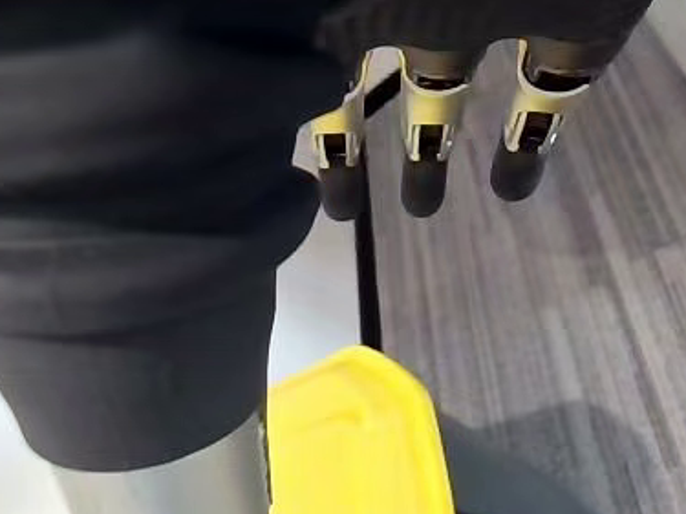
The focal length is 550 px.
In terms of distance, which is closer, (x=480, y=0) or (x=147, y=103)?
(x=147, y=103)

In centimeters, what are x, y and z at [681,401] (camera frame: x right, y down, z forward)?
(37.1, 15.9, 59.3)

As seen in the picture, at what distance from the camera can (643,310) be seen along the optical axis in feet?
2.199

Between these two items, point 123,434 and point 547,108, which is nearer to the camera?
point 123,434

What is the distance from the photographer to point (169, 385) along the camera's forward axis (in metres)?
0.059

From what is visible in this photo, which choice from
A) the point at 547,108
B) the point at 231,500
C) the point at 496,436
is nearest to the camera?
the point at 231,500

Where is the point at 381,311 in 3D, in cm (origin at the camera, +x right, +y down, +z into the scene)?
(7.0, 10.1, 99.6)

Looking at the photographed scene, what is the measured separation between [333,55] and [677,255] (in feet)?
2.389

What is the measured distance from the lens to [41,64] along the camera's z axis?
0.155 ft

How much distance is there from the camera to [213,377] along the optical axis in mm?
62

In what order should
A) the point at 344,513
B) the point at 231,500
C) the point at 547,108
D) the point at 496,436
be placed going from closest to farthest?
the point at 231,500
the point at 547,108
the point at 344,513
the point at 496,436

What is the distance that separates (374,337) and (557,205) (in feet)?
1.211

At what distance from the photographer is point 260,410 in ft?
0.231

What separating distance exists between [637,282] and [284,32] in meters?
0.738

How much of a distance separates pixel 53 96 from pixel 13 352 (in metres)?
0.027

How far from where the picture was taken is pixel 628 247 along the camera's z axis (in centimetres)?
72.3

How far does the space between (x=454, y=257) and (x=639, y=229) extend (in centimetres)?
28.6

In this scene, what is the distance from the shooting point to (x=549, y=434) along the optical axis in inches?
26.50

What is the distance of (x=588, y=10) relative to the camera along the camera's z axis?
8.6 centimetres

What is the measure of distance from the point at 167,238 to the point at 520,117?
12.7cm

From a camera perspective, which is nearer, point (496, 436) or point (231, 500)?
point (231, 500)

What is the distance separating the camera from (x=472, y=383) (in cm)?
78.7

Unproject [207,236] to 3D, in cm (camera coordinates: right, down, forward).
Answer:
(-1.4, -0.2, 5.7)
